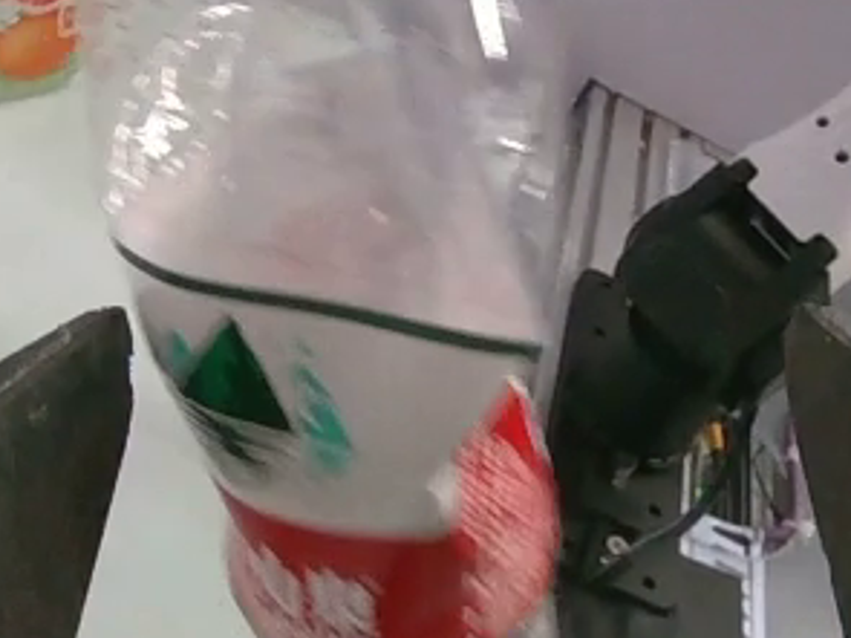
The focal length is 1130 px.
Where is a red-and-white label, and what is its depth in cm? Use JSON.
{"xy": [376, 622], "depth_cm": 14.3}
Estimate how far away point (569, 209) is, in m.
0.68
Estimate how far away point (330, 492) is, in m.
0.13
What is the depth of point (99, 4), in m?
0.12
